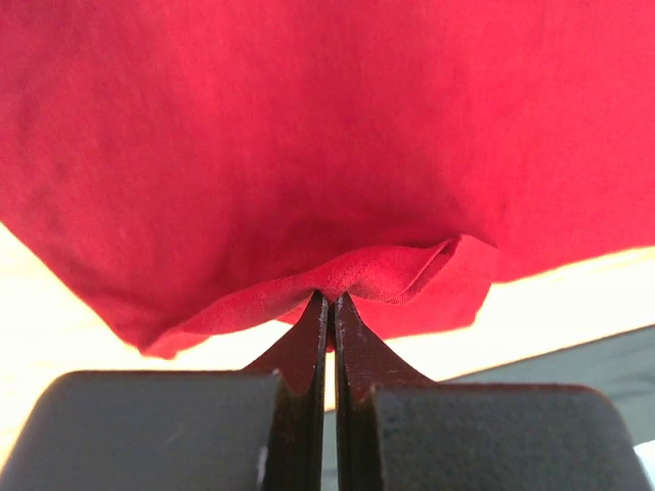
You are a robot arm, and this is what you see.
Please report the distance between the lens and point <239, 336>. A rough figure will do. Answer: 26 centimeters
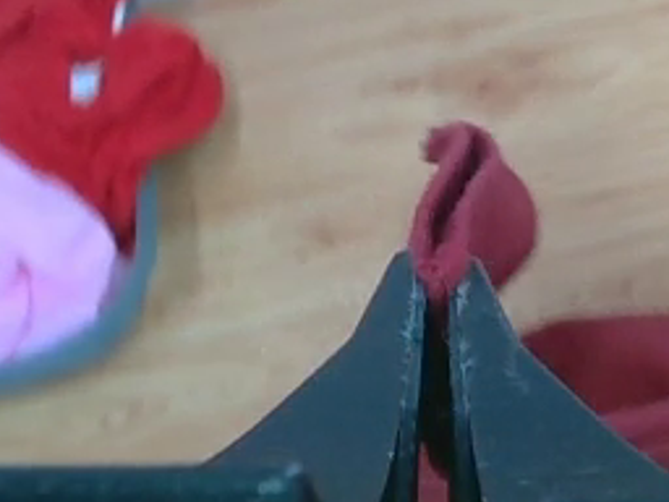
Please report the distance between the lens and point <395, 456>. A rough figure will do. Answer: 8 centimeters
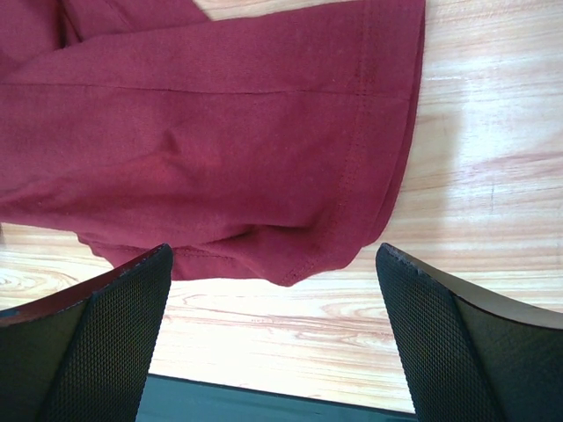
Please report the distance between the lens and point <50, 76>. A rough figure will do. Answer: 19 centimeters
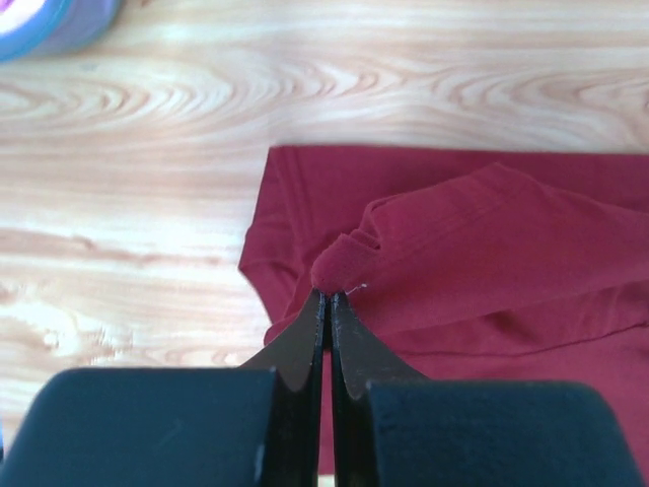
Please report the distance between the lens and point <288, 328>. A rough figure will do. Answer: 10 centimeters
